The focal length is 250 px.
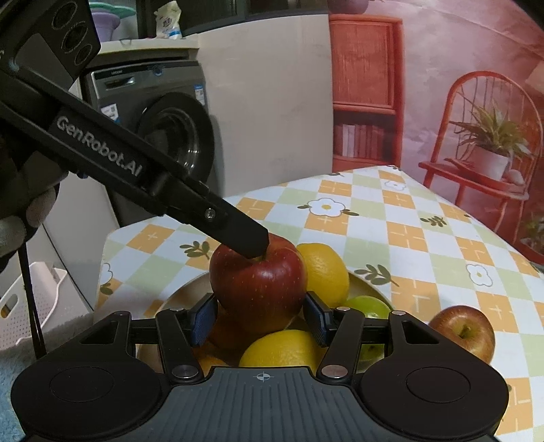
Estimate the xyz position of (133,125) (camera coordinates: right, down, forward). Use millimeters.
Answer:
(-443, -392, 745)

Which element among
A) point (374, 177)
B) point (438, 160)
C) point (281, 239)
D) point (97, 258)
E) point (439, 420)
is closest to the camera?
point (439, 420)

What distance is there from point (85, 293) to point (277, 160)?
3.298ft

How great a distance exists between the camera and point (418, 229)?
30.4cm

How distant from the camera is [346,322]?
0.086 metres

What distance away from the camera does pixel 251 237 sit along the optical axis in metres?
0.126

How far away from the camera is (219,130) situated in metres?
1.176

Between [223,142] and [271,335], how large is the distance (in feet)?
3.995

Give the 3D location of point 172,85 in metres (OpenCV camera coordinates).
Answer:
(-0.360, -0.624, 0.858)

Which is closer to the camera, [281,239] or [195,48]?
[281,239]

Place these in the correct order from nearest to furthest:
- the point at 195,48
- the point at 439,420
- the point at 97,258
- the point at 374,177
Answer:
the point at 439,420 < the point at 374,177 < the point at 97,258 < the point at 195,48

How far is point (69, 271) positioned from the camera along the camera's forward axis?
0.695 m

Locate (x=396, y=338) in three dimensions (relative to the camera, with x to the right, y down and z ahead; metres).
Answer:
(0.043, 0.032, 0.067)

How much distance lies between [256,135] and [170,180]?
1.145m

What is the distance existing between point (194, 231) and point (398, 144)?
631 millimetres

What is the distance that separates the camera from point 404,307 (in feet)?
0.669

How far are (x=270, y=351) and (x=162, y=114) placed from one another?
998mm

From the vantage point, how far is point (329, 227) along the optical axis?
0.317 meters

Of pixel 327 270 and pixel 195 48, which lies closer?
pixel 327 270

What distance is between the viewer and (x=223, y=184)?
1.358 meters

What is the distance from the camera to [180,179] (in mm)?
79

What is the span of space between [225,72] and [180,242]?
1.030 m
